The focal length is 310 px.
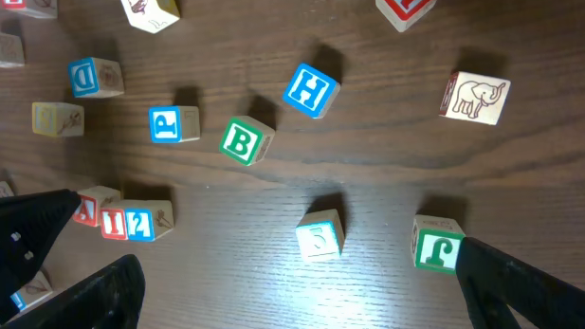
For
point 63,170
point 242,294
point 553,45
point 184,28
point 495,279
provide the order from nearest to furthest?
point 495,279, point 553,45, point 184,28, point 242,294, point 63,170

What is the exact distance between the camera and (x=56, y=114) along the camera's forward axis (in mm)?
285

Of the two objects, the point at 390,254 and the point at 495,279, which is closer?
the point at 495,279

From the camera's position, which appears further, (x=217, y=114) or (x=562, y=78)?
(x=217, y=114)

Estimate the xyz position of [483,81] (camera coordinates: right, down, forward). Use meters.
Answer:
(0.118, -0.052, 0.189)

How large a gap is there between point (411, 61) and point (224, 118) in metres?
0.160

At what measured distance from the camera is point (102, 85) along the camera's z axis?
0.888 ft

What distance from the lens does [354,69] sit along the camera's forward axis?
0.238 m

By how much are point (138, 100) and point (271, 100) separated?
13.5 centimetres

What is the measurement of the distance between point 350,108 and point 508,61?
112 mm

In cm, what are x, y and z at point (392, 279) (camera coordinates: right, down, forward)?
(8.3, 9.5, 25.6)

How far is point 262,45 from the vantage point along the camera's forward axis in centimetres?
25.3

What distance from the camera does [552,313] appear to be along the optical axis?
6.2cm

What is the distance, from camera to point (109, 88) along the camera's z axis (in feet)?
0.910

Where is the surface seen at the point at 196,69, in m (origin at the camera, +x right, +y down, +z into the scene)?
(-0.085, -0.085, 0.272)

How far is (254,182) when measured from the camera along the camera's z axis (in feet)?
0.902

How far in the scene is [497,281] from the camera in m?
0.077

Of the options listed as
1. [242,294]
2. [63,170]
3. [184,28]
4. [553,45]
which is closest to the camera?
[553,45]

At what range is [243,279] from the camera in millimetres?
294

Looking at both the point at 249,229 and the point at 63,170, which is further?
the point at 63,170

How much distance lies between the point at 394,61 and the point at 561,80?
0.109 m

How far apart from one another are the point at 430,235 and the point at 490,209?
0.183ft

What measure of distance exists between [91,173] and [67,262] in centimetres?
11.9
